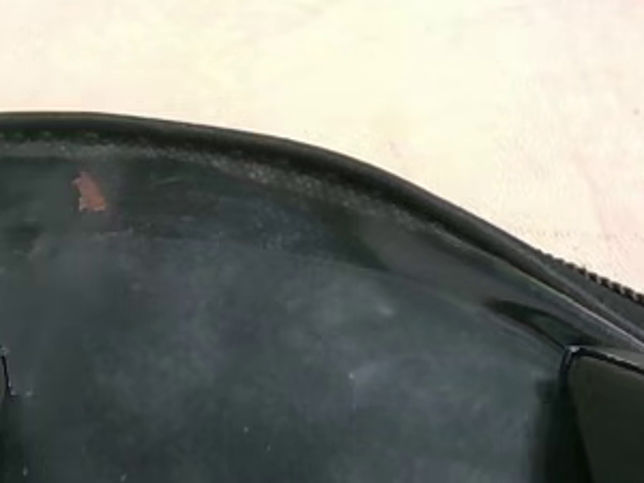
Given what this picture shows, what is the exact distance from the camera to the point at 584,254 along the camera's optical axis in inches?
5.12

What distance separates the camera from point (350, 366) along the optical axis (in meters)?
0.108

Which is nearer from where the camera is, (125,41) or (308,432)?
(308,432)

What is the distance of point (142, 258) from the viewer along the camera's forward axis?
0.378 ft

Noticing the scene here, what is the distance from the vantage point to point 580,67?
153 mm

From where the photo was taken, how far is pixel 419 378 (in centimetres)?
10.7

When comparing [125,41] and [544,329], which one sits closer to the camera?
[544,329]

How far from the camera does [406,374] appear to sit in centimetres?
10.7

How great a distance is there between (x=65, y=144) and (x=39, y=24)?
47mm

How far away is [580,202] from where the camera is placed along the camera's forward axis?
135 millimetres

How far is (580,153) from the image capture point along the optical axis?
0.141 m

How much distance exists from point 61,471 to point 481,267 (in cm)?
6.0

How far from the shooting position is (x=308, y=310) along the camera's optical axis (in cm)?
11.2

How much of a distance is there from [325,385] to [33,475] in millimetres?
38

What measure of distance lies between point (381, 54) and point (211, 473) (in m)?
0.085

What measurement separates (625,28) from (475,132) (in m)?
0.038

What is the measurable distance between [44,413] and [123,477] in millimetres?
14

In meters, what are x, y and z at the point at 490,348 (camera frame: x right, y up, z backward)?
(0.021, -0.014, -0.108)

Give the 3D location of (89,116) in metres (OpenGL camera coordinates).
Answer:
(-0.036, 0.019, -0.128)

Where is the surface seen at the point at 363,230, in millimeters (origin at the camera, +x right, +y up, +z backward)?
(5, 1, -118)
